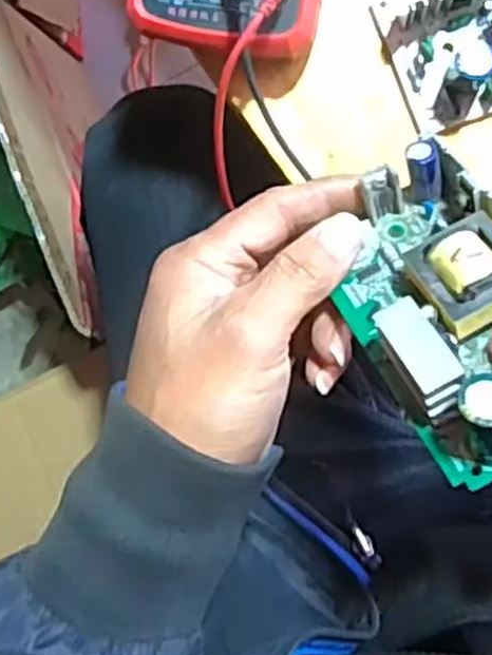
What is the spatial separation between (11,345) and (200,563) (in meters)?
0.536

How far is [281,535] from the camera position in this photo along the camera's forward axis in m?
0.455

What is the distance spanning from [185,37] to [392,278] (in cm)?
14.4

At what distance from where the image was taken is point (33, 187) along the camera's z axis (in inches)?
22.89

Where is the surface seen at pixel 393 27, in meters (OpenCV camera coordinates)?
(0.070, -0.142, 0.363)

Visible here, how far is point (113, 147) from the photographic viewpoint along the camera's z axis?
0.471 meters

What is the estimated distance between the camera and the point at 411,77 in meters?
0.365

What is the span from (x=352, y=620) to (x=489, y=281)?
230 mm

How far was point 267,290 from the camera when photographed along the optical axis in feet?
0.983

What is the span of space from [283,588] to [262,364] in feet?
0.645

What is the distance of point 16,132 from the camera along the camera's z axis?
58.3 cm

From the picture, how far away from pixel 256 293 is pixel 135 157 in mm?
197

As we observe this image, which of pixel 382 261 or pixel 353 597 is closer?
pixel 382 261

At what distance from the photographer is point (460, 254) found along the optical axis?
0.938 feet

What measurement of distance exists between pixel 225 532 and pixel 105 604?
49 millimetres

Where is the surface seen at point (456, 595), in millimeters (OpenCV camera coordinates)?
(100, 122, 406)

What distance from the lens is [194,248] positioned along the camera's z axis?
1.049 feet

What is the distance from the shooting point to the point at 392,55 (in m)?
0.366

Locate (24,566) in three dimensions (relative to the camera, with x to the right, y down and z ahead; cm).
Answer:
(-7.9, 8.4, 32.2)
